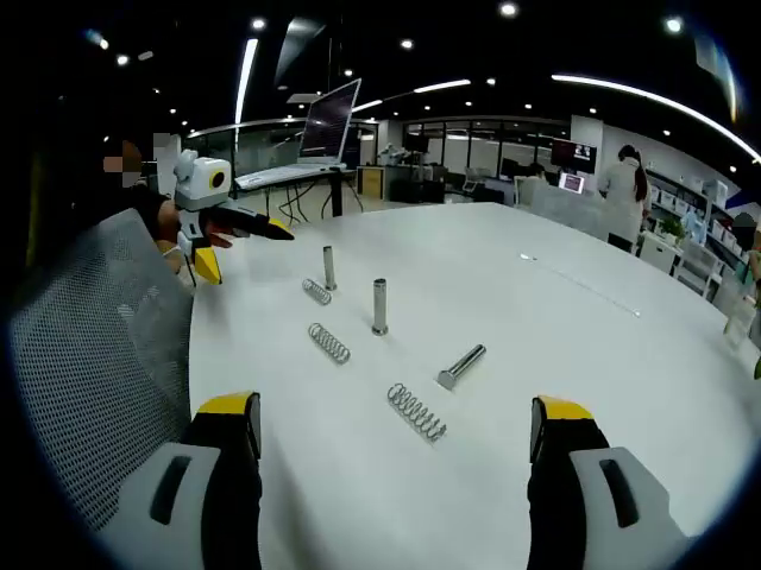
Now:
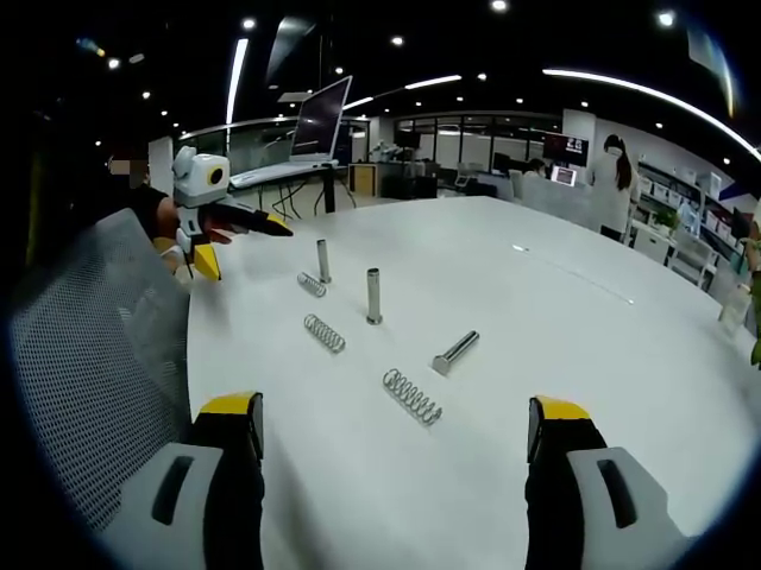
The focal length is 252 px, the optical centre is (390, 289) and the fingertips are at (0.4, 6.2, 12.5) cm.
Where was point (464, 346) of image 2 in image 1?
[470, 361]
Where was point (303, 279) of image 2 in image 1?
[308, 286]
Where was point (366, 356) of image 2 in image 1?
[371, 368]
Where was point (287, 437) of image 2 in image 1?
[286, 439]
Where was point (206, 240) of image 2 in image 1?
[207, 243]
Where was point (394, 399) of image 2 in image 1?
[398, 414]
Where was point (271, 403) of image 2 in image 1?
[271, 406]
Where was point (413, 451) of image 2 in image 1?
[416, 466]
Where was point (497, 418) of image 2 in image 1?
[501, 434]
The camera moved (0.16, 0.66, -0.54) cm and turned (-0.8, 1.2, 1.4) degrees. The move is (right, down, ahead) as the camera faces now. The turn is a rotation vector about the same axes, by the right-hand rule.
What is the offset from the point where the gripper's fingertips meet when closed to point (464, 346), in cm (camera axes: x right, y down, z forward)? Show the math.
Same point in image 1: (470, 361)
Lens distortion: small
Without the rotation = (470, 361) rotated by (0.8, -1.2, -1.4) degrees = (466, 355)
Disparity in y = 355 - 346 = 9 px, too small to triangulate
Depth ≈ 21.9 cm
Right of the camera ≈ 6.8 cm
Down from the camera ≈ 5.2 cm
From the fingertips = (right, down, depth) - fingertips = (6.8, 5.2, 21.9) - (0.4, 6.2, 12.5) = (6.4, -1.0, 9.4) cm
Would the fingertips close on that exact spot? no
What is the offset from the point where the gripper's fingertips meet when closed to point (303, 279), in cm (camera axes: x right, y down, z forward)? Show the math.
Same point in image 1: (308, 286)
Lens distortion: small
Without the rotation = (308, 286) rotated by (0.8, -1.2, -1.4) degrees = (302, 285)
Disparity in y = 285 - 279 = 6 px, too small to triangulate
Depth ≈ 32.6 cm
Right of the camera ≈ -11.7 cm
Down from the camera ≈ -1.4 cm
From the fingertips = (right, down, depth) - fingertips = (-11.7, -1.4, 32.6) - (0.4, 6.2, 12.5) = (-12.1, -7.6, 20.1) cm
Would the fingertips close on that exact spot? no
